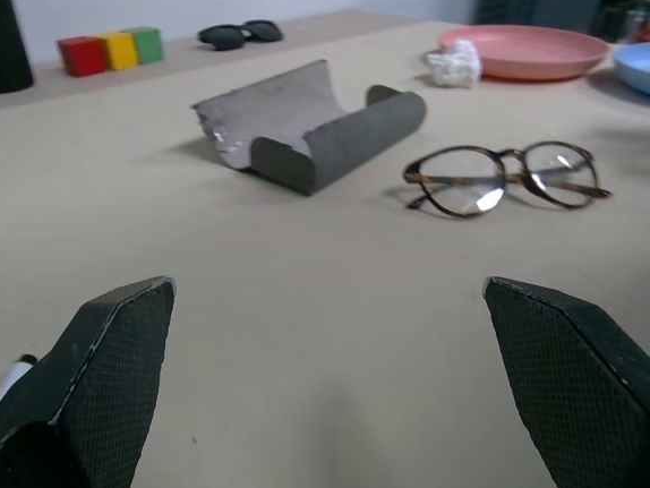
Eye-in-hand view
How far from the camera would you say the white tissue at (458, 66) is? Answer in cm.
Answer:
~46.9 cm.
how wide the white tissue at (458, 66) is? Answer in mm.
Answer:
~50 mm.
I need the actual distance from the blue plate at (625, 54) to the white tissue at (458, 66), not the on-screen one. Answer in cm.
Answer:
~19.4 cm.
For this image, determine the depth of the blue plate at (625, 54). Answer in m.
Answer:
~0.489 m.
